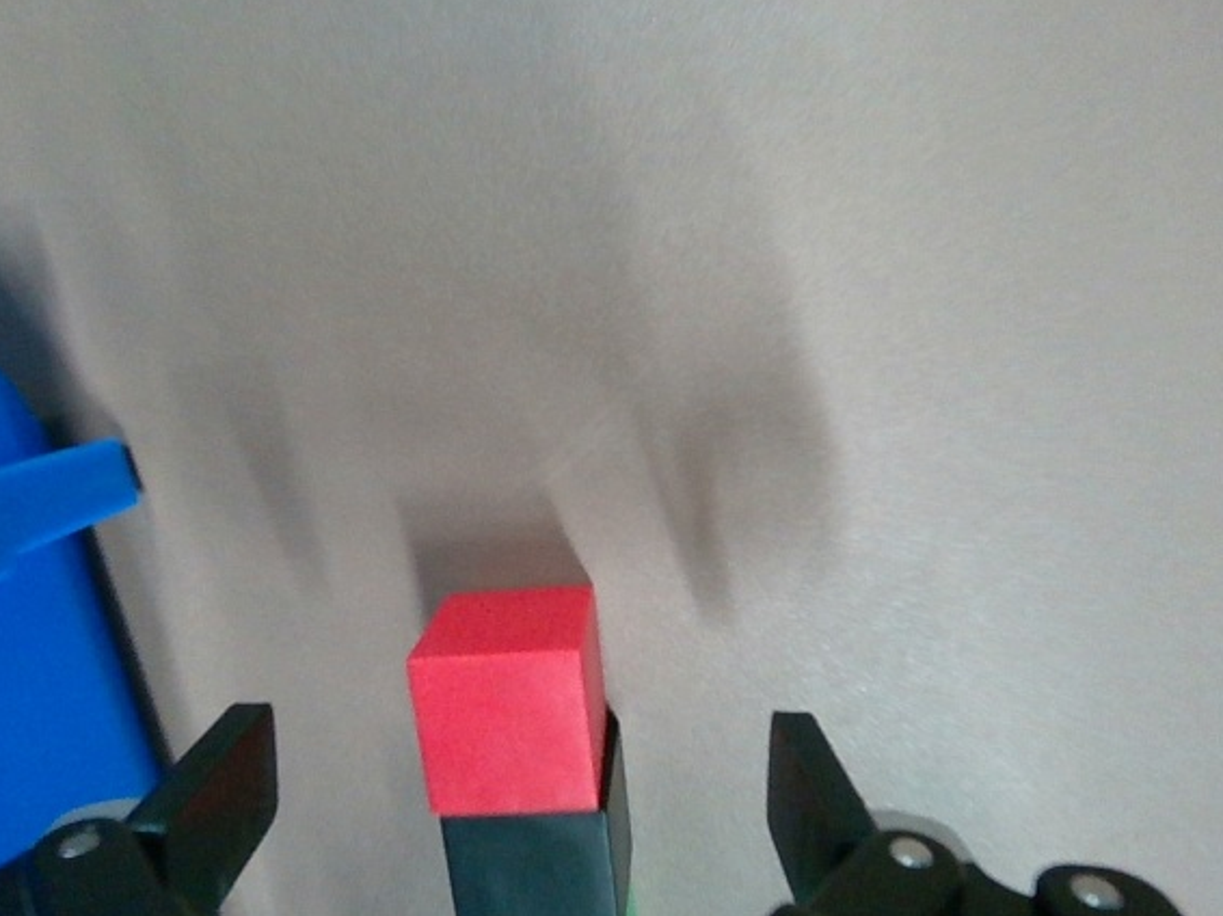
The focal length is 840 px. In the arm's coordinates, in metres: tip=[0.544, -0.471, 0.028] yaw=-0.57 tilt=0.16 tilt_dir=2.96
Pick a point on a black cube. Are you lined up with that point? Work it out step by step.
Black cube: pixel (528, 878)
Where the gripper would land: (524, 762)
Error right in the picture ≈ 0.001 m
Error up in the picture ≈ -0.021 m
Picture right, in the arm's axes = (cos(yaw), sin(yaw)) = (cos(-0.57), sin(-0.57)) = (0.842, -0.540)
Picture up, in the arm's axes = (-sin(yaw), cos(yaw)) = (0.540, 0.842)
Move = error right * picture right + error up * picture up = 0.001 * (0.842, -0.540) + (-0.021) * (0.540, 0.842) = (-0.010, -0.018) m
Target = tip + move = (0.544, -0.471) + (-0.010, -0.018) = (0.534, -0.489) m
Length of the move = sqrt((-0.010)^2 + (-0.018)^2) = 0.021 m
Lined up (within 0.02 m)? 0.021 >= 0.02, so no
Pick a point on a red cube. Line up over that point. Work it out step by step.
Red cube: pixel (506, 696)
Where the gripper would land: (524, 762)
Error right in the picture ≈ -0.002 m
Error up in the picture ≈ 0.016 m
Picture right, in the arm's axes = (cos(yaw), sin(yaw)) = (cos(-0.57), sin(-0.57)) = (0.842, -0.540)
Picture up, in the arm's axes = (-sin(yaw), cos(yaw)) = (0.540, 0.842)
Move = error right * picture right + error up * picture up = -0.002 * (0.842, -0.540) + 0.016 * (0.540, 0.842) = (0.007, 0.015) m
Target = tip + move = (0.544, -0.471) + (0.007, 0.015) = (0.551, -0.456) m
Length of the move = sqrt(0.007^2 + 0.015^2) = 0.017 m
Lined up before moving (within 0.02 m)? 0.017 < 0.02, so yes
